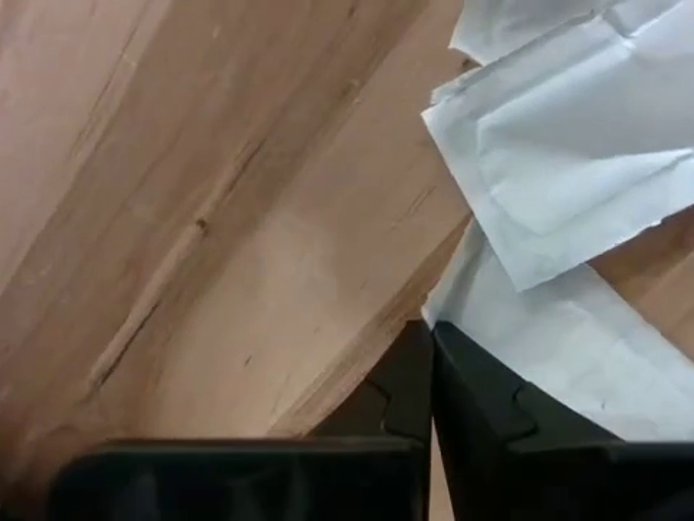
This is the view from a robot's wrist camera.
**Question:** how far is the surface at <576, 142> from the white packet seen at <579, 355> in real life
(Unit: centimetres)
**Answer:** 4.7 centimetres

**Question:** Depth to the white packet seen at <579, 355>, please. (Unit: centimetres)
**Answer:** 10.0 centimetres

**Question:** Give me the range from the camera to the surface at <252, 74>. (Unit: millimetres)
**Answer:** 84 millimetres

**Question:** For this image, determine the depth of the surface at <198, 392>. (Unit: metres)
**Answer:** 0.113 metres

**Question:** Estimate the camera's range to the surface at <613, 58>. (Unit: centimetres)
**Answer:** 7.6 centimetres

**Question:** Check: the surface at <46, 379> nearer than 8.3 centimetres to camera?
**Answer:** no

